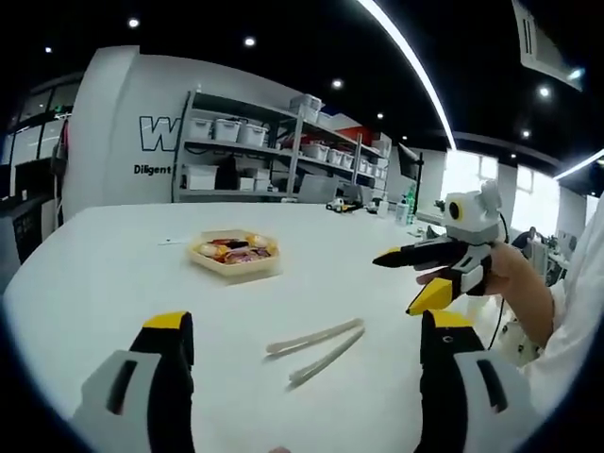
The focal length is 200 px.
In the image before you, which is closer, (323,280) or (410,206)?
(323,280)

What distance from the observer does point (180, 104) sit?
183.1 centimetres

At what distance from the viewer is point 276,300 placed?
296 millimetres

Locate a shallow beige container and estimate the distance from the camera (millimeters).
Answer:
(234, 255), 381 millimeters

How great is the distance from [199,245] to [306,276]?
9.29 inches

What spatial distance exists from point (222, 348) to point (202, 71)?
310.5 cm

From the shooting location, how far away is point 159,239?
42.5 cm

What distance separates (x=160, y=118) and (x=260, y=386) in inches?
111.53

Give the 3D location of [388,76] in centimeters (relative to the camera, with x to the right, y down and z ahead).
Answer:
(127.6, -232.4, 223.5)

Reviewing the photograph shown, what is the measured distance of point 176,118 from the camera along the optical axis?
1866 mm

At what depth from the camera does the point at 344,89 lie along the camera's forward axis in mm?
2898

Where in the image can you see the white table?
(113, 274)

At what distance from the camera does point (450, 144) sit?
3.600 meters

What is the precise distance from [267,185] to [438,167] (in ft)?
13.631

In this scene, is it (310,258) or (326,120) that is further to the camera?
(326,120)

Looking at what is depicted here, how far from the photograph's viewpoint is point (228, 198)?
93.43 inches

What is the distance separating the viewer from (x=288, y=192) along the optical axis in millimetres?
2523

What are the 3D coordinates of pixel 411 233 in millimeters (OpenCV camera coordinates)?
(572, 35, 979)

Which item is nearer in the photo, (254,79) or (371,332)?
(371,332)
